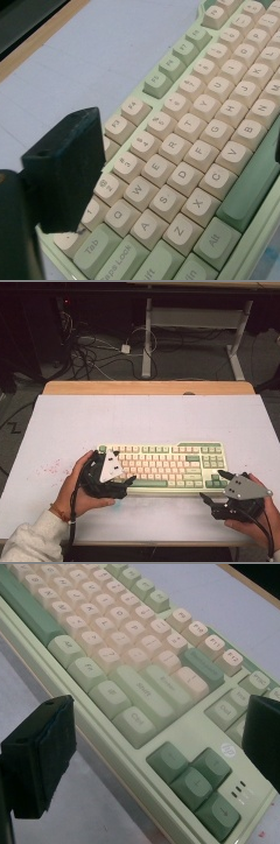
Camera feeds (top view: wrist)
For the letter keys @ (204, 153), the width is 17 millimeters.
